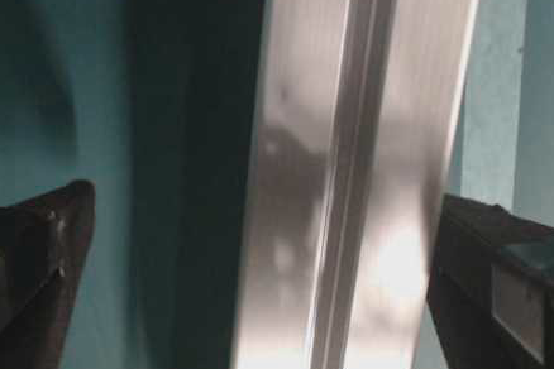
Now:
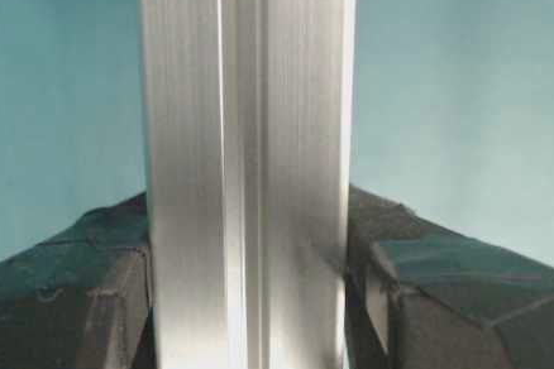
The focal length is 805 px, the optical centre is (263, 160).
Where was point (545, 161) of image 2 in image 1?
out of view
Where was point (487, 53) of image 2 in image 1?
out of view
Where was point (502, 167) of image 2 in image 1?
out of view
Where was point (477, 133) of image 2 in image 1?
out of view
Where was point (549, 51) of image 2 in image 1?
out of view
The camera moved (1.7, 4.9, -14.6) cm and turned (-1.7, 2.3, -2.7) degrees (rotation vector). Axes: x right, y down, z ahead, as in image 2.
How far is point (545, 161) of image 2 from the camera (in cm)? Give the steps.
Same point in image 1: out of view, so can't triangulate
Estimated depth: about 33.6 cm
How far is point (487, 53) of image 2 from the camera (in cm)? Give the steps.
Same point in image 1: out of view, so can't triangulate
Estimated depth: about 32.2 cm
